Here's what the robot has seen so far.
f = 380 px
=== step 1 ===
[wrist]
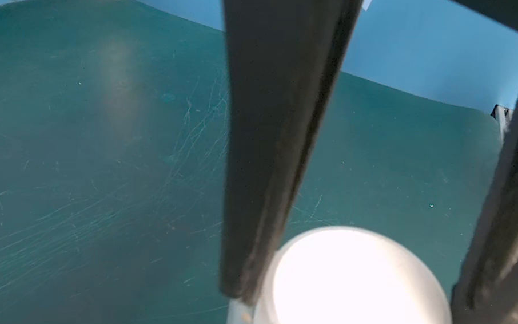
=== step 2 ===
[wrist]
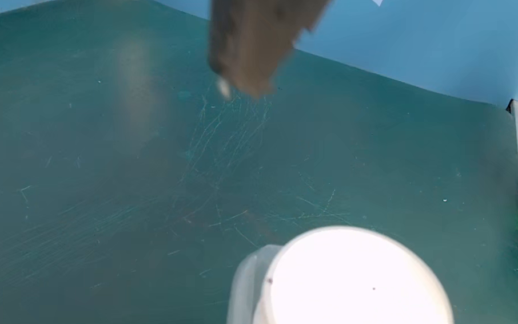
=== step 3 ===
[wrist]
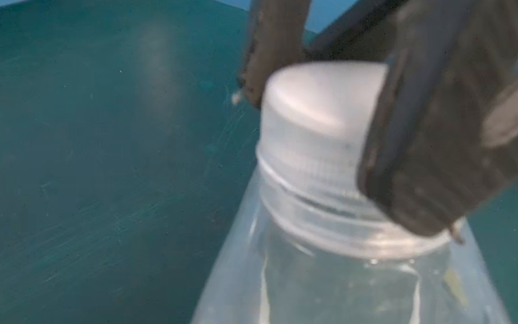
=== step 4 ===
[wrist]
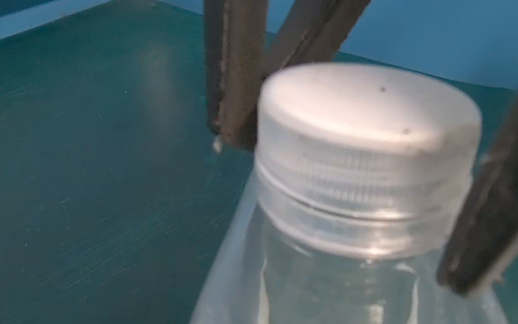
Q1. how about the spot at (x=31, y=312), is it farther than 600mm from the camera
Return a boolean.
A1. false

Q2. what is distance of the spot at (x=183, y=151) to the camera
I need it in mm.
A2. 400mm

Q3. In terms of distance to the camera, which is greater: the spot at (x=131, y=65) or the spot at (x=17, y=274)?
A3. the spot at (x=131, y=65)

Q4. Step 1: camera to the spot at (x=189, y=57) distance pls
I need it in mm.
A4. 540mm

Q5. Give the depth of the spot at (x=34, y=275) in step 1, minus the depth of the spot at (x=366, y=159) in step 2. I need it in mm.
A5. -117mm

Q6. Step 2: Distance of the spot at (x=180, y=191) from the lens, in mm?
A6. 338mm

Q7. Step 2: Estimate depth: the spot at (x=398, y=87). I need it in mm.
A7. 533mm

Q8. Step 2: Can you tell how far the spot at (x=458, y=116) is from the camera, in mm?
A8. 477mm

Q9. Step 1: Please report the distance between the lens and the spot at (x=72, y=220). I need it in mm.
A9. 308mm

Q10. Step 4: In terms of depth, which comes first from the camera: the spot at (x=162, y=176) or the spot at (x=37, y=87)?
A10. the spot at (x=162, y=176)

